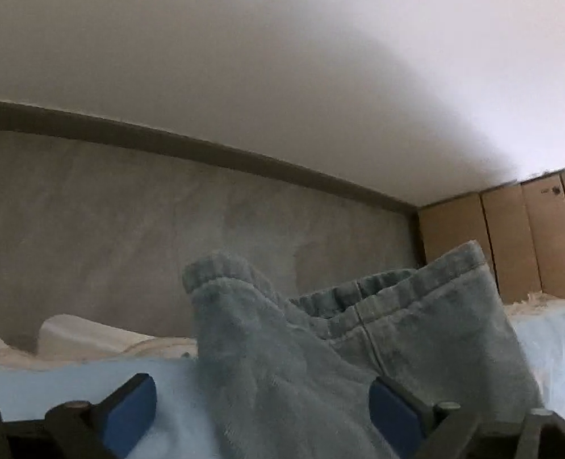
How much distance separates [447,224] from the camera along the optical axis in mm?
1427

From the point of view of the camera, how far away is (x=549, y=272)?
1.162 metres

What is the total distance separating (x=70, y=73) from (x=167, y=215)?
14.15 inches

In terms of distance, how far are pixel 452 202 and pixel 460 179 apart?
0.185m

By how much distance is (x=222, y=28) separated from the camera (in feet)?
1.892

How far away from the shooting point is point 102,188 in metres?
0.769

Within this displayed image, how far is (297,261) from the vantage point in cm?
106.4

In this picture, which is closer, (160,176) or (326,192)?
(160,176)

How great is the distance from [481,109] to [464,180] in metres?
0.452

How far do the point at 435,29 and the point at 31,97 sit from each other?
2.241 ft

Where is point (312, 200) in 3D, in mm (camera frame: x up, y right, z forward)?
(80, 83, 1172)

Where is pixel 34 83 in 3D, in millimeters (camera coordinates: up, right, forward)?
(261, -410, 599)

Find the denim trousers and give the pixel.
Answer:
(345, 349)

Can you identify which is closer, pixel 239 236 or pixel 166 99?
pixel 166 99

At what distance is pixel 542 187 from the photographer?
1.220 meters

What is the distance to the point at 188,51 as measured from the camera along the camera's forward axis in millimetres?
619

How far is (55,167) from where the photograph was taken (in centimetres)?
71.3

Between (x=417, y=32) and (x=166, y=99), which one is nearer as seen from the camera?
(x=417, y=32)
